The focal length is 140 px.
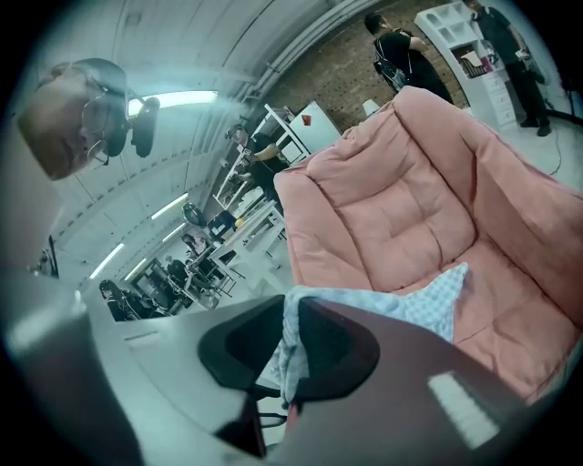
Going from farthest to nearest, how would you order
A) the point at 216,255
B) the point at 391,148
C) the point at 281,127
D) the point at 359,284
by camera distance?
the point at 281,127
the point at 216,255
the point at 391,148
the point at 359,284

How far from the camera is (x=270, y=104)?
7.004ft

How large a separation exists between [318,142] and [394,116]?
172.1 cm

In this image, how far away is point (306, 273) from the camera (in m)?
0.311

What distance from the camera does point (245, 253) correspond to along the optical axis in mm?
923

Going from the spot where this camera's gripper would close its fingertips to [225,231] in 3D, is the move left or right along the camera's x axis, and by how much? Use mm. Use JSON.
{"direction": "left", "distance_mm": 571}

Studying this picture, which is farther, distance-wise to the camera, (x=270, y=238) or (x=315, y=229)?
(x=270, y=238)

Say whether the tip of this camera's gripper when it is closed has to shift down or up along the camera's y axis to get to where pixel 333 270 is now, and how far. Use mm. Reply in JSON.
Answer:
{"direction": "down", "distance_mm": 44}

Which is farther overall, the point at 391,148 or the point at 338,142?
the point at 338,142

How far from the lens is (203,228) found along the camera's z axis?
1066mm

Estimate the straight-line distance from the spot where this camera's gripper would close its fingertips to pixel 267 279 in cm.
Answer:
95.8

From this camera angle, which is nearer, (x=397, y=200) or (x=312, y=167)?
(x=397, y=200)

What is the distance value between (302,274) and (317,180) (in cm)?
30.7

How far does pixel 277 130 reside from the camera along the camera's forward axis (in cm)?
235.9

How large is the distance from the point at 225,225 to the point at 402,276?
1190 mm

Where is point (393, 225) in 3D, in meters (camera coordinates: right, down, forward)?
(0.292, -0.009, 0.357)

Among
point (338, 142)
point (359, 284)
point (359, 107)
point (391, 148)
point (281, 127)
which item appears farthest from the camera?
point (281, 127)

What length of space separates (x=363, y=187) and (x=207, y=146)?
3436 mm

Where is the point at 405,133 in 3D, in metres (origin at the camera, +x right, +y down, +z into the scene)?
(0.354, -0.303, 0.312)

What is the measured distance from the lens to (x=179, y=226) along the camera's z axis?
4.173 metres

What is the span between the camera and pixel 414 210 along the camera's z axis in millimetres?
326

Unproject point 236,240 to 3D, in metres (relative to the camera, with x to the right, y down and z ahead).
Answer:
(-0.394, 0.085, 0.883)

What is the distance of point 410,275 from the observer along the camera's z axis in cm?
30.5

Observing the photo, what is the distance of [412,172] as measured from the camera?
0.321m

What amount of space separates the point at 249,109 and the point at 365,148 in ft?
10.200

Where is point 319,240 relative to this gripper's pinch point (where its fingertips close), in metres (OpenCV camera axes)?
(0.071, -0.020, 0.244)

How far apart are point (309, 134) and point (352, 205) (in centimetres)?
187.0
